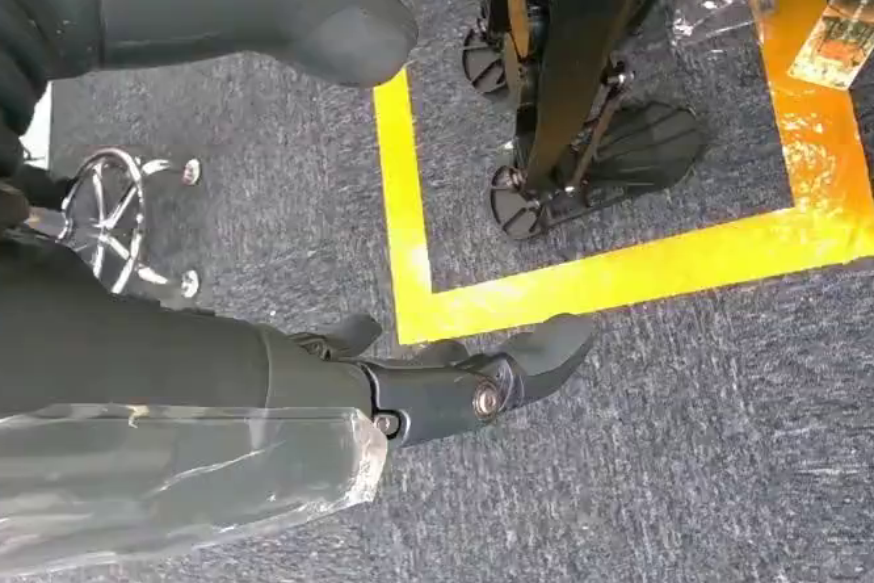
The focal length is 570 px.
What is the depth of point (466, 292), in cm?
69.2
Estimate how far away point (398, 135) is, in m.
0.783
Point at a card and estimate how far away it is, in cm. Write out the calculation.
Location: (845, 38)
Edges: (816, 22), (869, 54)
Apparent size = √((869 − 816)² + (54 − 22)²) = 62 px
Physical size ≈ 5.4 cm
Depth = focal length × physical size / apparent size = 570 × 5.4 / 62 = 49.6 cm
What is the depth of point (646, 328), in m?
0.573
